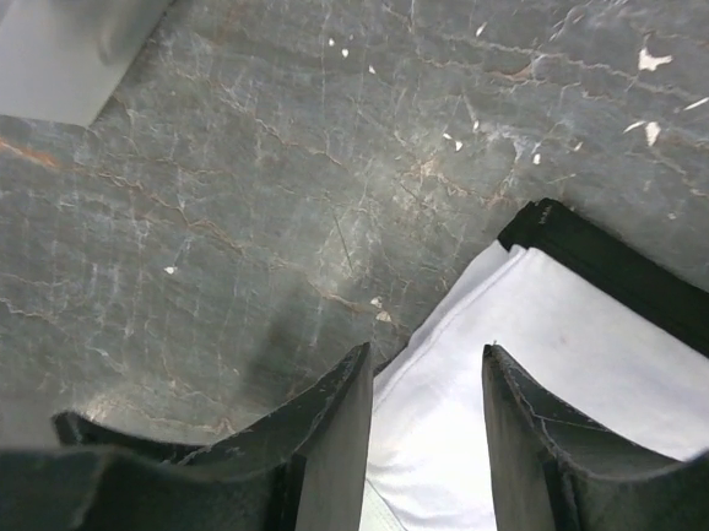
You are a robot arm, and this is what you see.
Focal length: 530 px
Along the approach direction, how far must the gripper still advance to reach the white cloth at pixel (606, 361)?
Estimated 0.032 m.

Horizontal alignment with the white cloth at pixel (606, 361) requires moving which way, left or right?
I'd say right.

